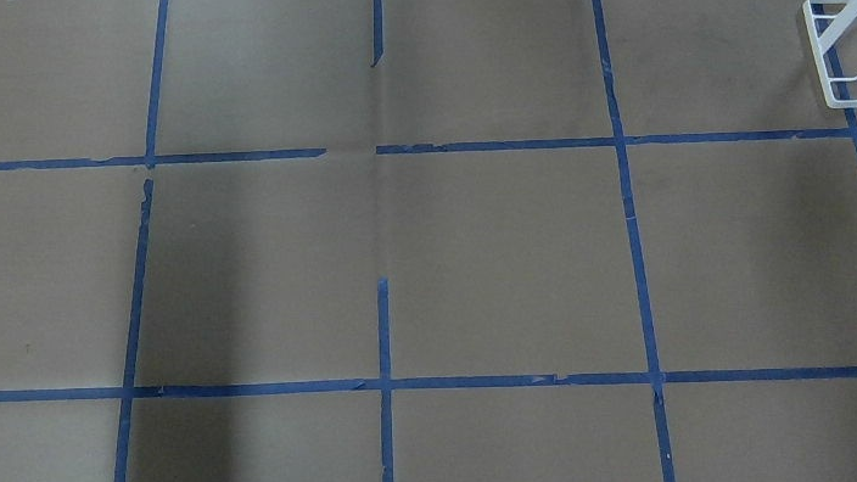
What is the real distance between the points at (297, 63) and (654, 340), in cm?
46.2
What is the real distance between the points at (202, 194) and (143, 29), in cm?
21.8
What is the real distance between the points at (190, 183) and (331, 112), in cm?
16.5
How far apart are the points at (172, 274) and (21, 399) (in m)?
0.178
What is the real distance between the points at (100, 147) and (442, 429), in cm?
45.4
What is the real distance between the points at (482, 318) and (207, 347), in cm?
26.2
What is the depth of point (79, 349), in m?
0.813
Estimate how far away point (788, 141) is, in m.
0.863
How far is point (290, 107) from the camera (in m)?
0.910
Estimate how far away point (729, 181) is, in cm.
84.9
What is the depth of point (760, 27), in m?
0.917
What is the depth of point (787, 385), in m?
0.768
